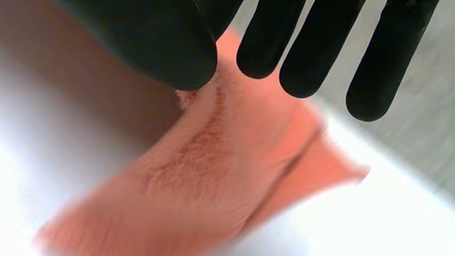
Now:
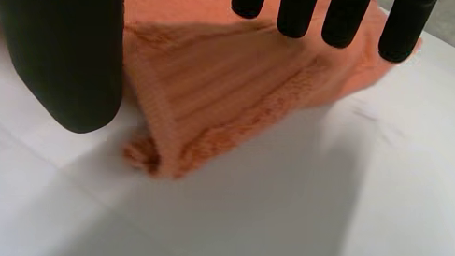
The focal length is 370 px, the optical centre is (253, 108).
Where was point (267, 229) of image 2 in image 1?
out of view
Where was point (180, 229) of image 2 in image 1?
out of view
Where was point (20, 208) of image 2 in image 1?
out of view
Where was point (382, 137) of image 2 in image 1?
out of view
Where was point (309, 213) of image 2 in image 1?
out of view
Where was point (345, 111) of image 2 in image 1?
out of view
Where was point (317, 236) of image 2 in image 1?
out of view
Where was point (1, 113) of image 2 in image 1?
out of view
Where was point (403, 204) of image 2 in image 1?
out of view
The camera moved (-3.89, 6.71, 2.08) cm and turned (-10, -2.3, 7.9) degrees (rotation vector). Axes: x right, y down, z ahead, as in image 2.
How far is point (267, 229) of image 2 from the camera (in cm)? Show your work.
Same point in image 1: out of view, so can't triangulate
Depth ≈ 14.0 cm
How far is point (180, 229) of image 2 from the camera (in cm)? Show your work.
Same point in image 1: out of view, so can't triangulate
Depth ≈ 12.4 cm
